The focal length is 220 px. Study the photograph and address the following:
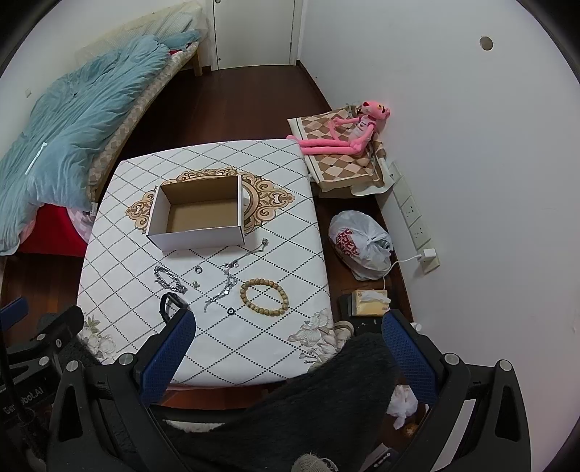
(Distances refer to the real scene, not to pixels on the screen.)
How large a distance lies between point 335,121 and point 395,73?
0.38 metres

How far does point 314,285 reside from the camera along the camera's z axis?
39.9 cm

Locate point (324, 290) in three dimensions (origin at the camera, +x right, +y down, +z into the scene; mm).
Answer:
(67, 79, 399)

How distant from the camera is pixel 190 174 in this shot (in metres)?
0.50

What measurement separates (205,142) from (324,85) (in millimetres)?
962

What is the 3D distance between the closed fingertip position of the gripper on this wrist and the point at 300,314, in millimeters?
261

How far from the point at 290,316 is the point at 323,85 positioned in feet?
5.55

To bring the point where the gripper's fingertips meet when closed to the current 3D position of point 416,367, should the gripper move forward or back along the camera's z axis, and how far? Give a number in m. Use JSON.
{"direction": "back", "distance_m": 0.060}

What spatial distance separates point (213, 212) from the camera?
1.486 feet

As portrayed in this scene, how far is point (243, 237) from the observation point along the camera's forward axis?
40.4cm

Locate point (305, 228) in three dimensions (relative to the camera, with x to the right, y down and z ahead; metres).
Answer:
(0.034, -0.037, 0.452)

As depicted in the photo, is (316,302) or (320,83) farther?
(320,83)

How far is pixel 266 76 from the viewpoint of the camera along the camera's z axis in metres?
1.71

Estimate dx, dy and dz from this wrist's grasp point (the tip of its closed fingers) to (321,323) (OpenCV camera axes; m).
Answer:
(0.056, 0.096, 0.240)

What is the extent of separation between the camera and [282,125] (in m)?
1.32

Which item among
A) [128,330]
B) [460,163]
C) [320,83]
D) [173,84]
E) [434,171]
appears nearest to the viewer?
[128,330]

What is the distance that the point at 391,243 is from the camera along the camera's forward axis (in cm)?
75.8

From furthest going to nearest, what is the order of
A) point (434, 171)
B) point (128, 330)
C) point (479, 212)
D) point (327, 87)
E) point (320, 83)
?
point (320, 83)
point (327, 87)
point (434, 171)
point (479, 212)
point (128, 330)

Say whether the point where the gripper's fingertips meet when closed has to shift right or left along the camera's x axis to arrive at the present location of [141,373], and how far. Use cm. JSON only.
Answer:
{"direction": "left", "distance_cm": 5.3}

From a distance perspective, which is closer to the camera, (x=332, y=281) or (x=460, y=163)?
(x=460, y=163)

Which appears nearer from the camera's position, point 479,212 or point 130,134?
point 479,212

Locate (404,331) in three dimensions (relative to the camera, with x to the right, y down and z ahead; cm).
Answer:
(5.1, 3.7, 8.5)

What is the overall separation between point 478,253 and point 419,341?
56.4cm

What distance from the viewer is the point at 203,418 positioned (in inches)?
12.04

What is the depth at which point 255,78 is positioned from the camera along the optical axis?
1673 mm

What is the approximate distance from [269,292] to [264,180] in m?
0.26

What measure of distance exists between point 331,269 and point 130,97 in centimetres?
117.2
